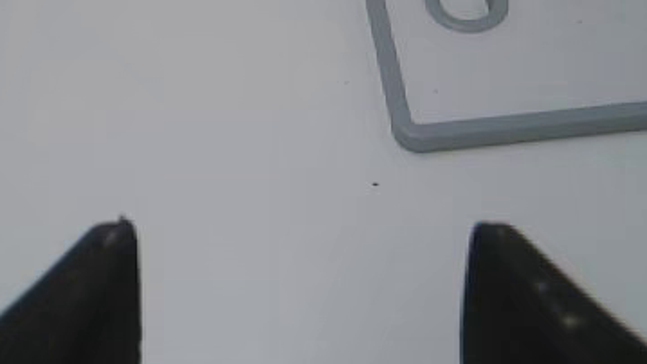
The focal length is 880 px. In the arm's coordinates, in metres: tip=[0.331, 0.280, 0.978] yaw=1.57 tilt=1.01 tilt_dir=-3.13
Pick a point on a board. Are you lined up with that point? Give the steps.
Board: at (514, 83)
Spot straight below the gripper: below the picture
Offset right in the picture ≈ 0.097 m
Offset up in the picture ≈ 0.191 m
Picture right, in the arm's axes = (cos(yaw), sin(yaw)) = (cos(1.57), sin(1.57)) = (0.001, 1.000)
Picture up, in the arm's axes = (-sin(yaw), cos(yaw)) = (-1.000, 0.001)
Move = offset right × picture right + offset up × picture up = 0.097 × (0.001, 1.000) + 0.191 × (-1.000, 0.001) = (-0.191, 0.097) m
Goal = tip + move = (0.331, 0.280) + (-0.191, 0.097) = (0.140, 0.377) m
Length of the move = √((-0.191)² + 0.097²) = 0.214 m
Lined up (within 0.02 m)? 0.214 ≥ 0.02, so no
